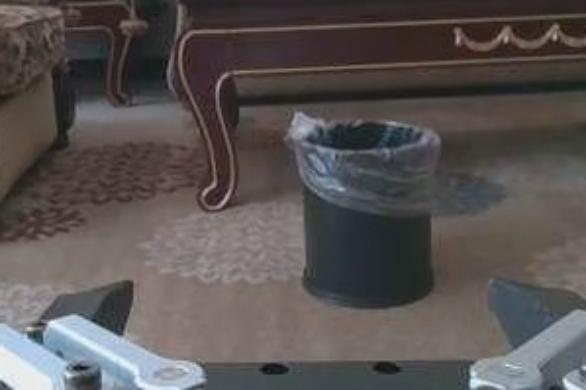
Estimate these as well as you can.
<question>Set the gripper width for the trash bin at [369, 171]: how wide is it in cm? Leave out the unit.</question>
<answer>20.3</answer>
<question>Need the trash bin at [369, 171]'s length. Use cm. Leave out the unit.</question>
<answer>33.1</answer>
